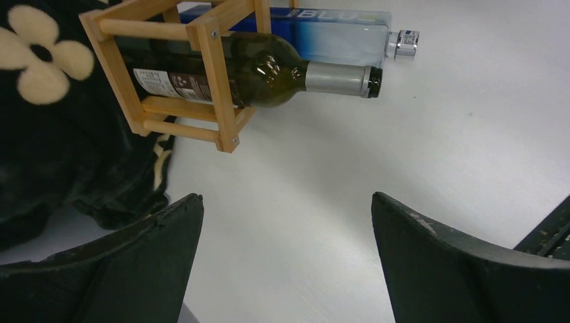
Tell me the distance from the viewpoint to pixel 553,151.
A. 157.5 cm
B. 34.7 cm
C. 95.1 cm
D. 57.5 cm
B
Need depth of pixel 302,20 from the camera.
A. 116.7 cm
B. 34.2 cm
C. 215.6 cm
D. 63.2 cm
B
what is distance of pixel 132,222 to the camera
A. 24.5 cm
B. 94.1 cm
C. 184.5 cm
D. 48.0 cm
D
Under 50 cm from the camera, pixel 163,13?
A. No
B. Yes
B
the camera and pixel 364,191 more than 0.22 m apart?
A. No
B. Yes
B
